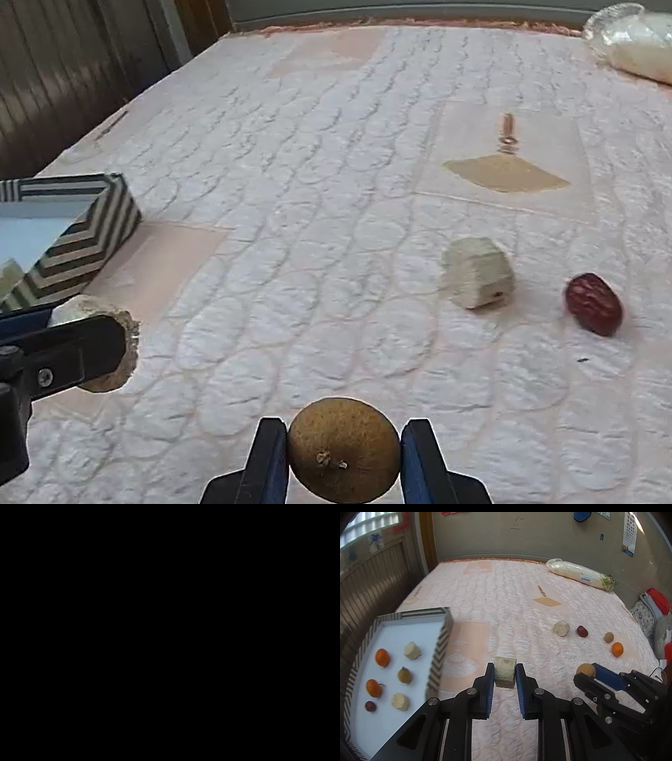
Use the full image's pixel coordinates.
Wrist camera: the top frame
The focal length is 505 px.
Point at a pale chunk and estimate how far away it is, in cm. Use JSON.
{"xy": [478, 274], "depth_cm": 19.7}
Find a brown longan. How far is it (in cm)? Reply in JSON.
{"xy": [343, 451], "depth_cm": 10.9}
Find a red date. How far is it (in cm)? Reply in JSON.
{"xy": [595, 303], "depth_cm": 18.3}
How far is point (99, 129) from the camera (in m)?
0.473
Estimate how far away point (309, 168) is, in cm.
31.5
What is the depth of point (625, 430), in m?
0.155
